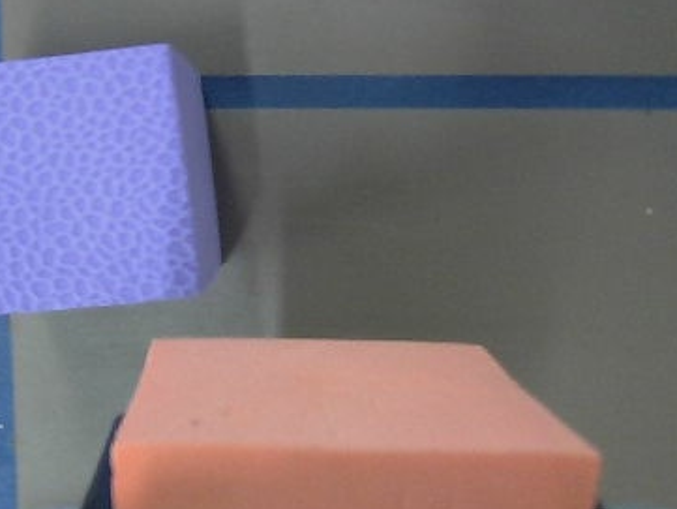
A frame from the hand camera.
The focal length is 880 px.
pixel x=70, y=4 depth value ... 0.257 m
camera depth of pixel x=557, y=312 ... 0.270 m
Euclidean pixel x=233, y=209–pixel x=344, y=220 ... 0.034 m
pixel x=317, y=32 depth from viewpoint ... 0.260 m
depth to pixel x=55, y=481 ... 0.272 m
